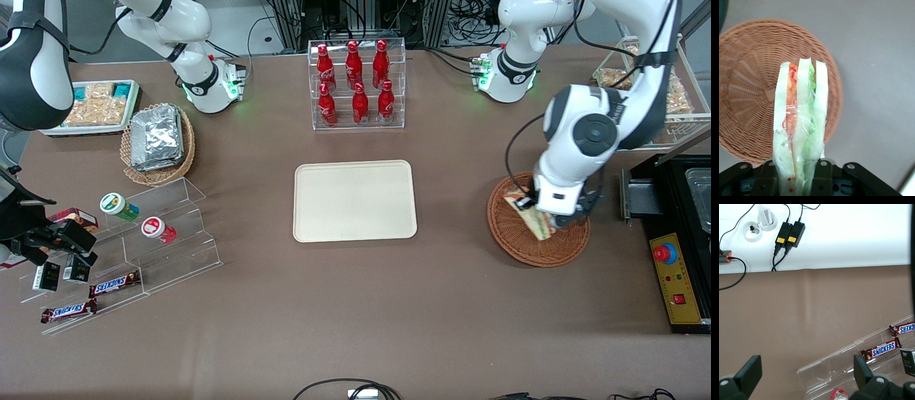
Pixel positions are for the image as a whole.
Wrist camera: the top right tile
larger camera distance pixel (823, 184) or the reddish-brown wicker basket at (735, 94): reddish-brown wicker basket at (735, 94)
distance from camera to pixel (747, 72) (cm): 34.6
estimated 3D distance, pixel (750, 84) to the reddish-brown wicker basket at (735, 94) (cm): 4.4
